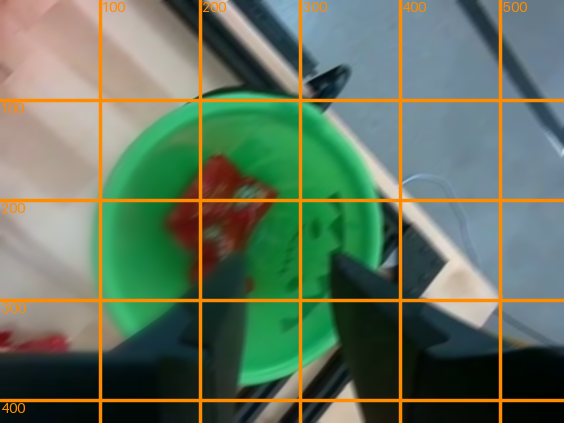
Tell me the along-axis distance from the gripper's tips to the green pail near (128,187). Roughly 0.099 m.
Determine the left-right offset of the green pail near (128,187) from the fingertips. 0.081 m left.
